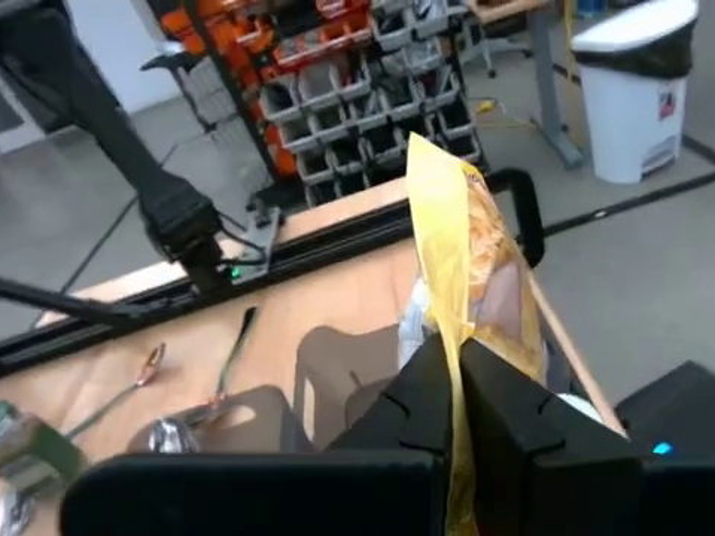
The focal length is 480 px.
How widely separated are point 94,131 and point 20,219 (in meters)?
5.10

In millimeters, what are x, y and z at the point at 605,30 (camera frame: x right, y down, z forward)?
(956, -917, 1768)

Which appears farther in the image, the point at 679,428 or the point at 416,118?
the point at 416,118

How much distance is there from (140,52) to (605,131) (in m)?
4.86

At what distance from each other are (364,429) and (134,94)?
6.14 metres

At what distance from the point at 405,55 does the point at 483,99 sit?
148.0cm

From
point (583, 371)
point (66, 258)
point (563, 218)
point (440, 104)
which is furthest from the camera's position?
point (66, 258)

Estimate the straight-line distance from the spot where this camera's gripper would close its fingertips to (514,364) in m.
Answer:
0.02

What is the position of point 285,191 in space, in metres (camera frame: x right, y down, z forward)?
(-0.412, -0.446, 2.858)

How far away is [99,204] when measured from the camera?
13.913 feet

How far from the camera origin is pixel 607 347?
1.38m

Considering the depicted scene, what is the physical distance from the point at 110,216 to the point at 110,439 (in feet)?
12.28

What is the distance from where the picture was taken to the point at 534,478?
2.15 inches

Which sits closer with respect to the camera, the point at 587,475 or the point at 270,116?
the point at 587,475

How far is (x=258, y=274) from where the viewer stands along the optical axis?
26.34 inches

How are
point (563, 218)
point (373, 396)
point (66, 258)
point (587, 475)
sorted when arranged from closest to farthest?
1. point (587, 475)
2. point (373, 396)
3. point (563, 218)
4. point (66, 258)

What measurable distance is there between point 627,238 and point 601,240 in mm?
94

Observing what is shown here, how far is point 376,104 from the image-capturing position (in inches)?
84.78

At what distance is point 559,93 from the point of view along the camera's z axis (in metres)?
2.91

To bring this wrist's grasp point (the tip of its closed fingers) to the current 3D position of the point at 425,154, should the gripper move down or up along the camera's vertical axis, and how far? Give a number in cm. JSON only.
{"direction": "up", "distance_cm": 5.2}

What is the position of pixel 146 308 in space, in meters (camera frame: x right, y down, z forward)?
(-0.290, 0.057, 0.693)

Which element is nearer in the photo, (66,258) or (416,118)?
(416,118)

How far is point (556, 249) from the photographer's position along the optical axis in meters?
1.82

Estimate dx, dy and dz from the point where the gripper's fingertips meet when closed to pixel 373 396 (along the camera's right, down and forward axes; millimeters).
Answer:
(-5, 100, 340)

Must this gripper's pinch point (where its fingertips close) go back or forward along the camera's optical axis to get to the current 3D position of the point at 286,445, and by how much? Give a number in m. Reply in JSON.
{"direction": "forward", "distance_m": 0.229}

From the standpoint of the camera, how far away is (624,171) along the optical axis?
196.2 cm

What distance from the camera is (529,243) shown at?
639 mm
